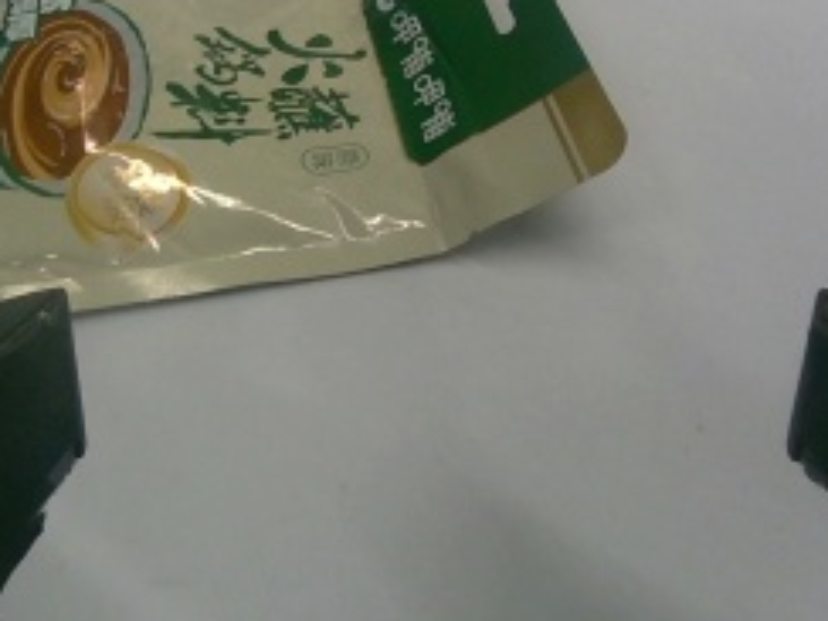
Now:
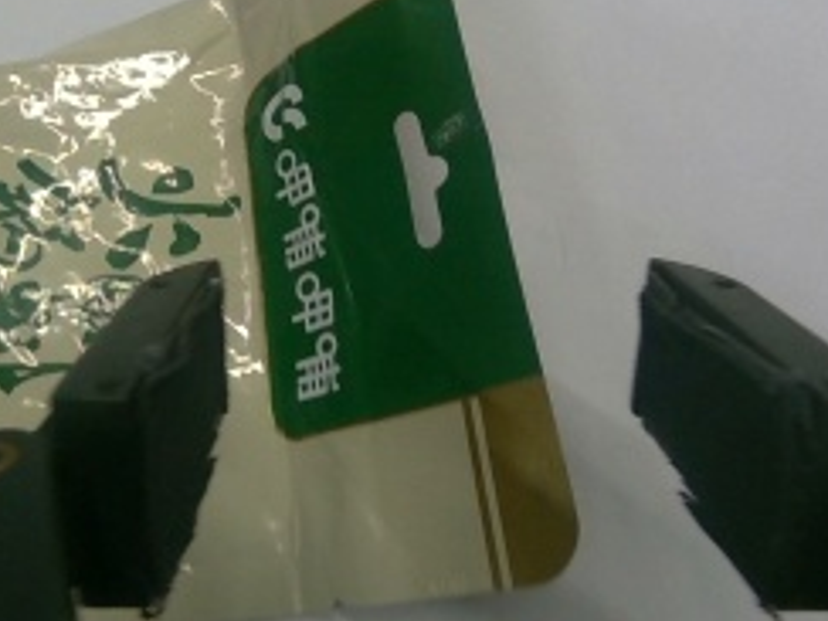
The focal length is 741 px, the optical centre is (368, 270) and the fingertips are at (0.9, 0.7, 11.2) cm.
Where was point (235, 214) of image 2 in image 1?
[363, 58]
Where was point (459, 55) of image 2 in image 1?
out of view
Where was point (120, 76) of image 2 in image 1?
out of view
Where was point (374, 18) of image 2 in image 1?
out of view
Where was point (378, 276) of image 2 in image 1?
[472, 59]
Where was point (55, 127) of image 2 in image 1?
[236, 11]
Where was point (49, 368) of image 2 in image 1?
[255, 131]
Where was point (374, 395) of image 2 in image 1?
[480, 118]
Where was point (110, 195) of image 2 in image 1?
[277, 47]
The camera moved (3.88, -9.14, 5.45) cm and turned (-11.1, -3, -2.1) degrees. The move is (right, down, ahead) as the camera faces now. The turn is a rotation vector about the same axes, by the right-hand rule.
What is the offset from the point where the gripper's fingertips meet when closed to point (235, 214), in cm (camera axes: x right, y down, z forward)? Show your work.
Match in image 1: (363, 58)
Lens distortion: small
Corrected for the turn = (363, 58) rotated by (11.1, 3, 2.1) degrees = (414, -108)
Disparity in y = -108 − 214 = -322 px
Pixels from centre = -108 − 270 = -378 px
Depth = (focal length × move down − pixels from centre × move ahead) ÷ disparity = (741 × (-9.14) − (-378) × 5.45) ÷ (-322) = (-6772.74 − (-2060.1)) ÷ (-322) = -4712.64 ÷ (-322) = 14.6 cm
Right of the camera = (x − centre x) × depth ÷ focal length = (235 − 368) × 14.6 ÷ 741 = -2.6 cm
Down from the camera = (y − centre y) × depth ÷ focal length = (214 − 270) × 14.6 ÷ 741 = -1.1 cm
From the fingertips = (right, down, depth) − fingertips = (-2.6, -1.1, 14.6) − (0.9, 0.7, 11.2) = (-3.5, -1.8, 3.4) cm
Would the fingertips close on that exact spot? no
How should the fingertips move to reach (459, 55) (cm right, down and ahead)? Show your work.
Match in image 1: out of view, so can't triangulate
Depth ≈ 12.5 cm
Right of the camera = (x − centre x) × depth ÷ focal length = (459 − 368) × 12.5 ÷ 741 = 1.5 cm
Down from the camera = (y − centre y) × depth ÷ focal length = (55 − 270) × 12.5 ÷ 741 = -3.6 cm
From the fingertips = (right, down, depth) − fingertips = (1.5, -3.6, 12.5) − (0.9, 0.7, 11.2) = (0.6, -4.3, 1.3) cm
Would the fingertips close on that exact spot? no
